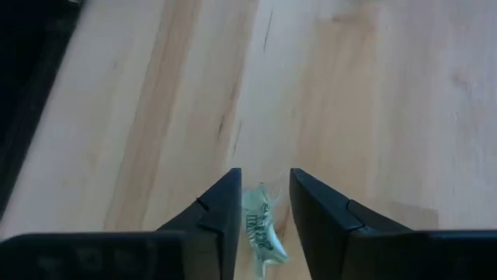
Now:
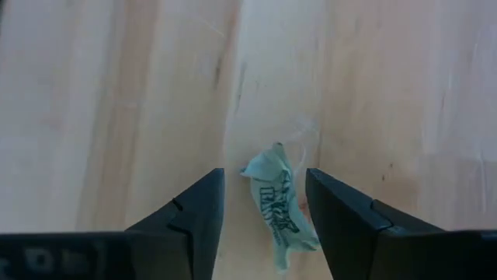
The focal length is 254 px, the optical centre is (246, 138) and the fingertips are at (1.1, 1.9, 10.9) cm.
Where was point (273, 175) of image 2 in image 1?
[257, 206]
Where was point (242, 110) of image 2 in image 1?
[237, 155]
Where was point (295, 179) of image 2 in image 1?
[272, 209]
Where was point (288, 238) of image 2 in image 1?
[265, 254]
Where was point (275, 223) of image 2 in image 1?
[256, 242]
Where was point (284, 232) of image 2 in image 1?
[262, 249]
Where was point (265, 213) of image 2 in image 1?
[249, 234]
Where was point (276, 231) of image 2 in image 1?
[257, 248]
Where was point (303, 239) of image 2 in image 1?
[276, 255]
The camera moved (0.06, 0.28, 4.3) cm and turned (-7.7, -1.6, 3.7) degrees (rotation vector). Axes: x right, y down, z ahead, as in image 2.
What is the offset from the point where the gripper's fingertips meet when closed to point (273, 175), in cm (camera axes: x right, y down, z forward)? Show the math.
In image 1: (257, 206)
Lens distortion: small
Corrected for the turn = (257, 206) rotated by (7.7, 1.6, -3.7) degrees = (267, 170)
Disparity in x = 267 - 273 = -6 px, too small to triangulate
Depth by eye ≈ 11.2 cm
Right of the camera = (x - centre x) * depth / focal length = (273 - 246) * 11.2 / 254 = 1.2 cm
Down from the camera = (y - centre y) * depth / focal length = (175 - 138) * 11.2 / 254 = 1.6 cm
Offset = (right, down, depth) - fingertips = (1.2, 1.6, 11.2) - (1.1, 1.9, 10.9) = (0.1, -0.3, 0.3) cm
Would closing now pinch that exact spot? yes
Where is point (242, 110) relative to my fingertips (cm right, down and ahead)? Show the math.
In image 1: (237, 155)
Lens distortion: small
Corrected for the turn = (237, 155) rotated by (7.7, 1.6, -3.7) degrees = (244, 121)
Disparity in y = 121 - 110 = 11 px
Pixels from centre = 121 - 138 = -17 px
Depth = (focal length * move down - pixels from centre * move ahead) / disparity = (254 * 0.28 - (-17) * 4.3) / 11 = (71.12 - (-73.1)) / 11 = 144.22 / 11 = 13.1 cm
Right of the camera = (x - centre x) * depth / focal length = (242 - 246) * 13.1 / 254 = -0.2 cm
Down from the camera = (y - centre y) * depth / focal length = (110 - 138) * 13.1 / 254 = -1.4 cm
Offset = (right, down, depth) - fingertips = (-0.2, -1.4, 13.1) - (1.1, 1.9, 10.9) = (-1.3, -3.3, 2.2) cm
Would closing now pinch that exact spot? no
